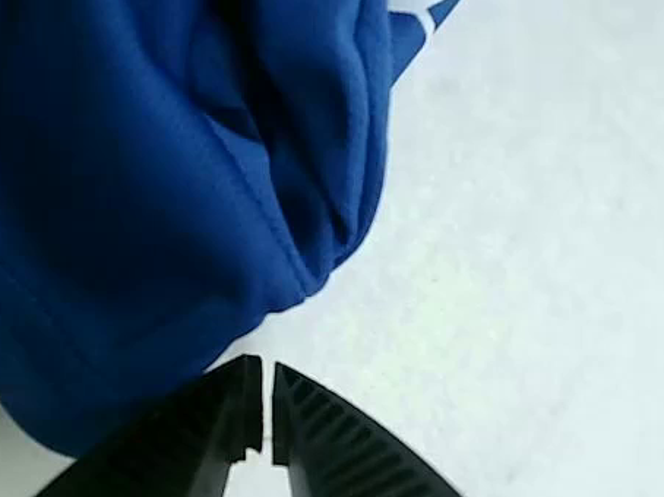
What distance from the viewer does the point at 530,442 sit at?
162 millimetres

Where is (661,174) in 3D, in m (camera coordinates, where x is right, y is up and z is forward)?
(0.086, 0.019, 0.179)

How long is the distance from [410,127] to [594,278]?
0.207 feet

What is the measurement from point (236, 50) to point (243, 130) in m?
0.01

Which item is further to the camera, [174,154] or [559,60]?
[559,60]

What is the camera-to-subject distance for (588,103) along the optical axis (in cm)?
16.9

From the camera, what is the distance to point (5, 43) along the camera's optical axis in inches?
4.22

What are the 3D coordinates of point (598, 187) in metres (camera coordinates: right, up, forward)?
(0.067, 0.015, 0.170)

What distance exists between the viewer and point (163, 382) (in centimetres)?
12.3

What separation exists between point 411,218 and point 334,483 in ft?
0.24

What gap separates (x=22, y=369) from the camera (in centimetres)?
11.6

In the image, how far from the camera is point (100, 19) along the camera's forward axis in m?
0.10

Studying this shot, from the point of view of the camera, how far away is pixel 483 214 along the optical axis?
0.513 feet

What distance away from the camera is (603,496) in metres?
0.17

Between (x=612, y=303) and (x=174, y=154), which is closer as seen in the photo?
(x=174, y=154)

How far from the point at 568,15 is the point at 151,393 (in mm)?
131

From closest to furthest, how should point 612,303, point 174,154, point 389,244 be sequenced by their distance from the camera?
1. point 174,154
2. point 389,244
3. point 612,303
